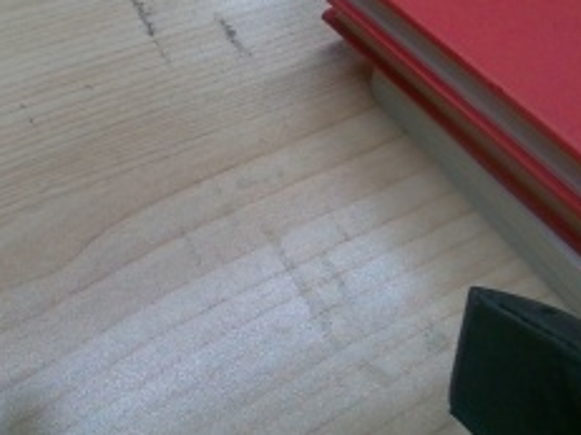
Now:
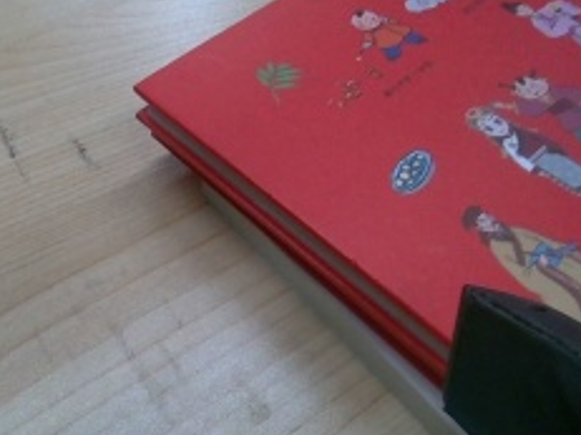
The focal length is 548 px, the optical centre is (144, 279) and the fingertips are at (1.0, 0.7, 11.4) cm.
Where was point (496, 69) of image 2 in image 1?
out of view
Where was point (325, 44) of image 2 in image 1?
out of view
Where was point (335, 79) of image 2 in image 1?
out of view
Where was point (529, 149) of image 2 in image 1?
out of view
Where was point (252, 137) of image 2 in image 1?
[474, 18]
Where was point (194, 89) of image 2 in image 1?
out of view
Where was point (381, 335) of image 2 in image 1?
out of view
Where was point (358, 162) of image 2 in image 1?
out of view
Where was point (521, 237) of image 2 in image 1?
out of view
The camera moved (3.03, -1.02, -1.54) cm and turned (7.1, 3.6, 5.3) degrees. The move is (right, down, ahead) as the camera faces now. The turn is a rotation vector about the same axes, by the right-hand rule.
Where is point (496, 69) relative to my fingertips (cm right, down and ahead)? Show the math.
Same point in image 1: out of view, so can't triangulate
Depth by eye ≈ 15.0 cm
Right of the camera ≈ 9.8 cm
Down from the camera ≈ -5.8 cm
From the fingertips = (right, down, depth) - fingertips = (9.8, -5.8, 15.0) - (1.0, 0.7, 11.4) = (8.8, -6.5, 3.6) cm
Between the fingers? no
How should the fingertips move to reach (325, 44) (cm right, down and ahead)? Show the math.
Same point in image 1: out of view, so can't triangulate
Depth by eye ≈ 15.8 cm
Right of the camera = (x - centre x) · depth / focal length = (325 - 144) · 15.8 / 548 = 5.2 cm
Down from the camera = (y - centre y) · depth / focal length = (44 - 279) · 15.8 / 548 = -6.8 cm
From the fingertips = (right, down, depth) - fingertips = (5.2, -6.8, 15.8) - (1.0, 0.7, 11.4) = (4.2, -7.5, 4.4) cm
Between the fingers? no
